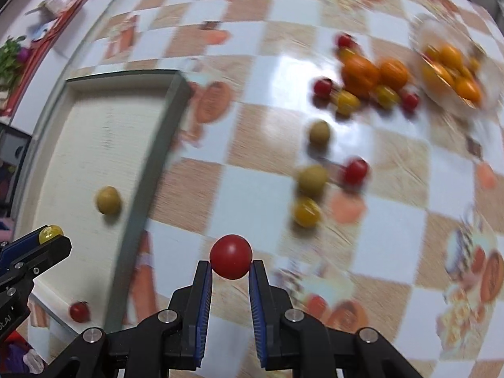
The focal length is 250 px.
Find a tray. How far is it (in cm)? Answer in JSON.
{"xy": [89, 125], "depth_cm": 27.8}
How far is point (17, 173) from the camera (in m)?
1.113
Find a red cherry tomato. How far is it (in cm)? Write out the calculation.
Pixel: (230, 256)
Endpoints: (221, 277), (241, 236)
Span in pixels = √((241 - 221)² + (277 - 236)²) = 46 px
Physical span ≈ 2.2 cm
Depth = focal length × physical span / span in pixels = 250 × 2.2 / 46 = 12.0 cm
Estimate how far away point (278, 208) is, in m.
0.204
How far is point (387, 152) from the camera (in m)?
0.186
